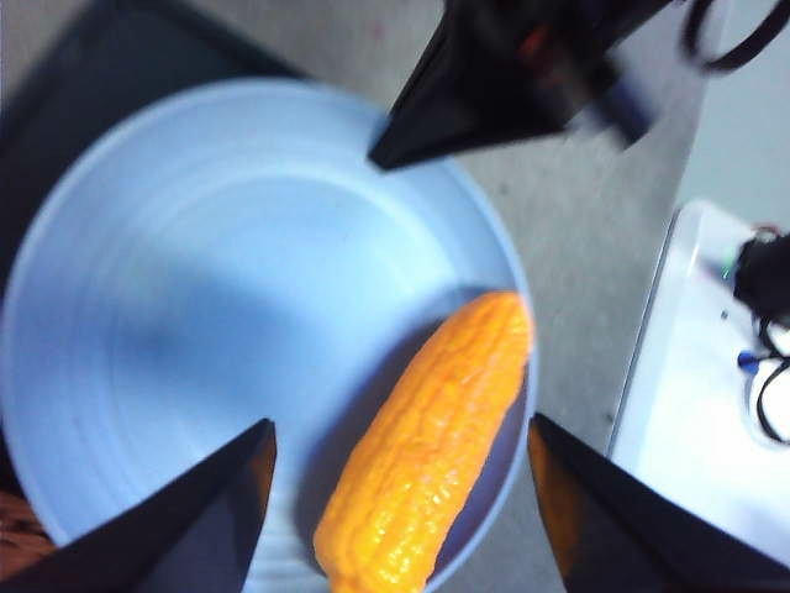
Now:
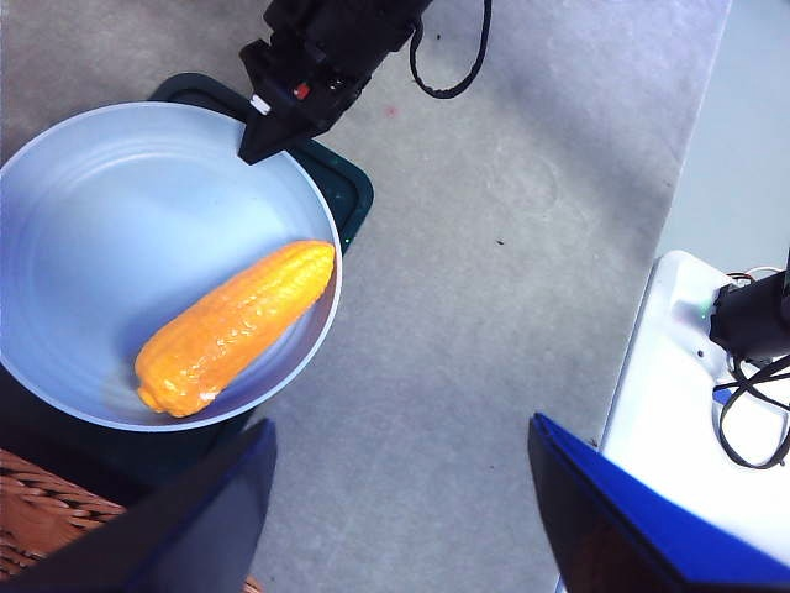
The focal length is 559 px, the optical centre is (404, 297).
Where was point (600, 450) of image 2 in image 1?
[615, 429]
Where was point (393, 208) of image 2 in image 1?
hidden
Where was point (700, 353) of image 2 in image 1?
[724, 316]
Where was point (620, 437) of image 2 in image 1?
[638, 411]
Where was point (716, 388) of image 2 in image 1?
[741, 354]
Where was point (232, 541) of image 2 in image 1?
on the gripper
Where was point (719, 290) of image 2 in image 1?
[743, 246]
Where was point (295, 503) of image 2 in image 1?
hidden
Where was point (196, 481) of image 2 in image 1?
on the gripper
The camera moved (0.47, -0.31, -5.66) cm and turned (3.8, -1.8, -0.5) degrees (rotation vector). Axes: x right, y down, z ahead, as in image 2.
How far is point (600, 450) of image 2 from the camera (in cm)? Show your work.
Match in image 1: (615, 429)
Lens distortion: small
Corrected for the turn = (615, 429) rotated by (-3.8, 1.8, 0.5) degrees = (638, 473)
Shift in x = 638 − 600 = 38 px
Pixels from centre = 638 − 404 = 234 px
Depth = (focal length × move right − pixels from centre × move ahead) ÷ shift = (559 × 0.47 − 234 × (-5.66)) ÷ 38 = (262.73 − (-1324.44)) ÷ 38 = 1587.17 ÷ 38 = 41.8 cm
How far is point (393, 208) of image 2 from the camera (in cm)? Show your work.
Match in image 1: hidden, so can't triangulate
Depth ≈ 41.9 cm
